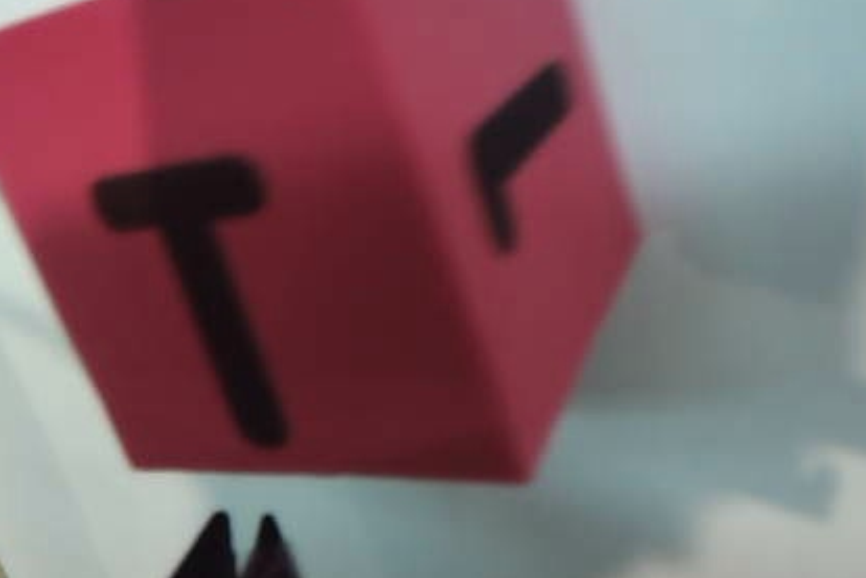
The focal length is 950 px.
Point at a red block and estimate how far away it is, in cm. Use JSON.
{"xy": [304, 168], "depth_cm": 7.9}
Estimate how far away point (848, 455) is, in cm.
12.0
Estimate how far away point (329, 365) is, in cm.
8.6
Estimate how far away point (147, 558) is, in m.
0.20
